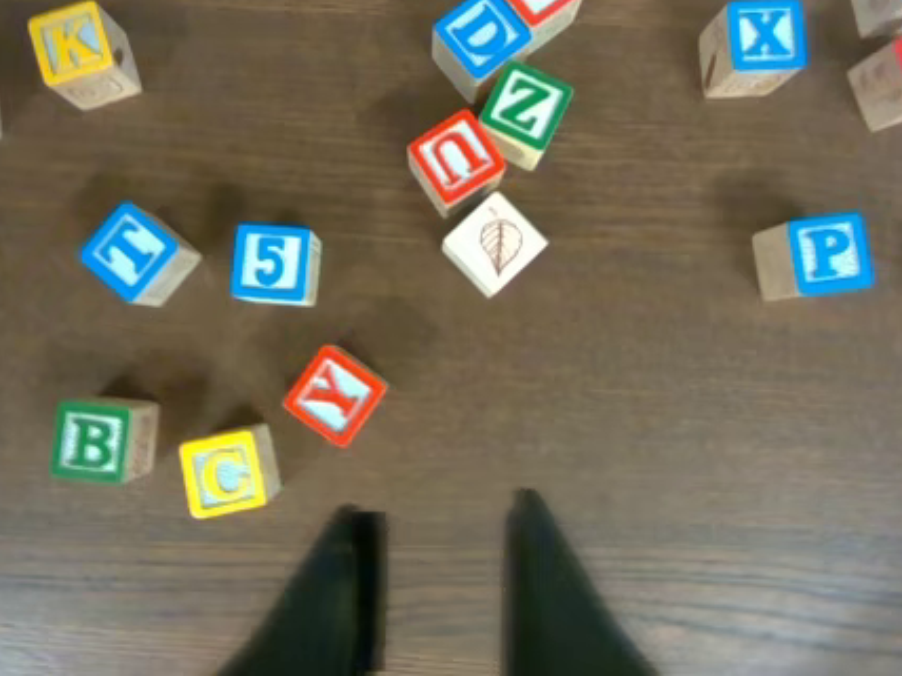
For a 7.3 centimeters opening, is the blue-printed cube @ x=277, y=262 narrow enough?
Options: No | Yes
Yes
Would the red-printed block @ x=338, y=392 make it through a 7 centimeters-wide passage?
Options: No | Yes
Yes
Depth estimate for the blue-printed cube @ x=277, y=262, please.
Options: 28 centimeters | 61 centimeters
28 centimeters
The yellow cube @ x=230, y=466 width? Round it.
3 centimeters.
So how far away from us is the red-printed block @ x=338, y=392 in this picture?
Options: 19 centimeters | 27 centimeters | 13 centimeters | 9 centimeters
27 centimeters
